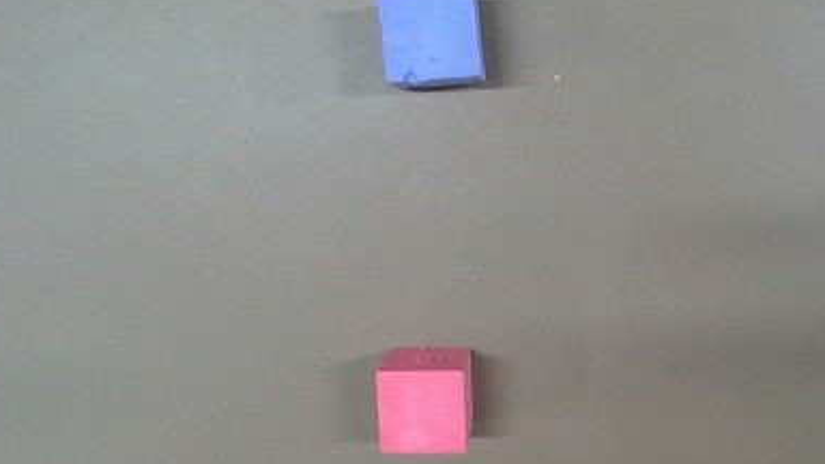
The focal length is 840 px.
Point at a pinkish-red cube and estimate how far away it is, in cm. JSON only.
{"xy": [422, 381], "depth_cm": 56.4}
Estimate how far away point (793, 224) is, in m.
0.604
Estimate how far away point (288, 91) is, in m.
0.589
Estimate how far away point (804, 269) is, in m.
0.609
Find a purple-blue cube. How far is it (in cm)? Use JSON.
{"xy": [430, 22], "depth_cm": 52.5}
